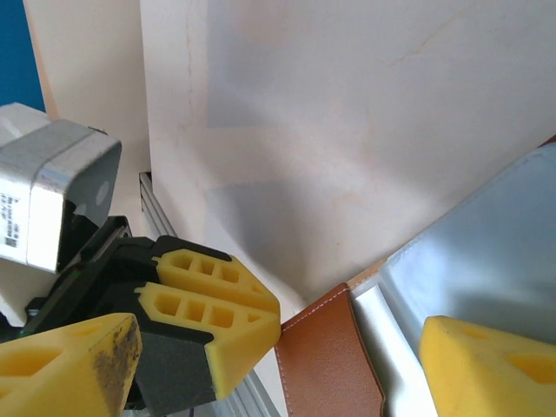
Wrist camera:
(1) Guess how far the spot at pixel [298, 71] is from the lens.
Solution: around 15.0 cm
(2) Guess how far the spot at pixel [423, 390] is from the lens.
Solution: around 10.5 cm
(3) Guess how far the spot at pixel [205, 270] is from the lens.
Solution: around 17.2 cm
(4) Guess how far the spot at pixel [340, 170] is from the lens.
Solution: around 13.5 cm
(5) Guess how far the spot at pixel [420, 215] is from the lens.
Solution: around 10.6 cm
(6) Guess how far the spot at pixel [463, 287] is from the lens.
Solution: around 9.4 cm
